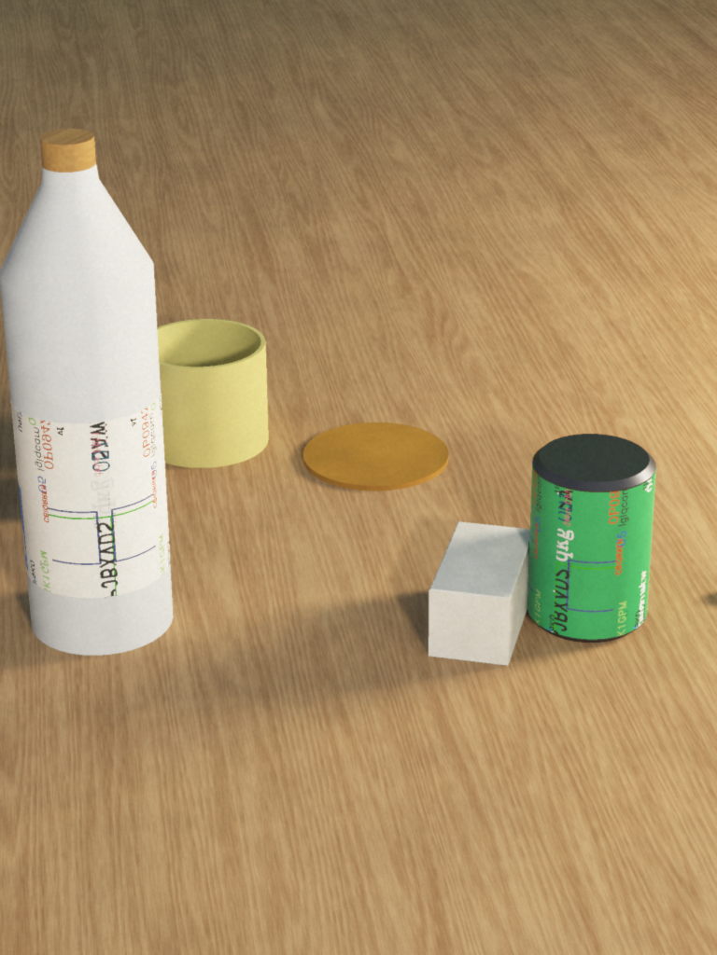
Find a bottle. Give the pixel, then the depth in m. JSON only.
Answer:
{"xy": [87, 412], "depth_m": 1.176}

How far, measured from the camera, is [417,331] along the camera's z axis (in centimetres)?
169.9

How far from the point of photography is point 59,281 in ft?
3.754

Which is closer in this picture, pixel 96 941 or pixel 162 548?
pixel 96 941

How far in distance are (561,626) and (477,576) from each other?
0.063 m

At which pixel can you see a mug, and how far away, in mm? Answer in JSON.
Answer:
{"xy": [214, 396], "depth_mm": 1452}

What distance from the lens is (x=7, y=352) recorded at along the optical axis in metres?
1.189

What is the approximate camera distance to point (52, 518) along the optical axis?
1211 millimetres

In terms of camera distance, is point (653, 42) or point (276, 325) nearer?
point (276, 325)

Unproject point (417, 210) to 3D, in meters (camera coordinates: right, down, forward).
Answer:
(0.057, -0.255, 1.968)

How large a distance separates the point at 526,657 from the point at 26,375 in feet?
1.120

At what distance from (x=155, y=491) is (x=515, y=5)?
161.9 centimetres

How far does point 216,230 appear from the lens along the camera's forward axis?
75.64 inches

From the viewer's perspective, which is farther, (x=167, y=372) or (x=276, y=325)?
(x=276, y=325)

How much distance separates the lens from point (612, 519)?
3.986 feet

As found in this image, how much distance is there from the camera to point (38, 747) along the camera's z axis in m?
1.160

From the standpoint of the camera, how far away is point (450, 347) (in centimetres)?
166.9

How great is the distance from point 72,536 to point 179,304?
1.887 feet

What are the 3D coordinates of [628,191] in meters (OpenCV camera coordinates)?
(0.264, -0.279, 2.013)
